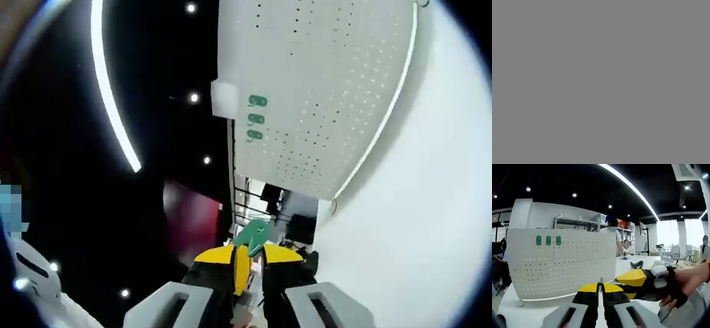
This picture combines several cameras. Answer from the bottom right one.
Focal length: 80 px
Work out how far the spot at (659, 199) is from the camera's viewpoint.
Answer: Somewhere near 2.548 m.
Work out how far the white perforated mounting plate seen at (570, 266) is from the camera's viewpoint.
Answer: Somewhere near 0.394 m.
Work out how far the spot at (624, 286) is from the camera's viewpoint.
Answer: Somewhere near 0.131 m.
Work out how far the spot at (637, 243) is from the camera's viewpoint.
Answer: Somewhere near 5.198 m.
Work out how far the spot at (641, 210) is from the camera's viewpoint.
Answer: Somewhere near 4.077 m.
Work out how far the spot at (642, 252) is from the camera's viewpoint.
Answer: Somewhere near 1.927 m.
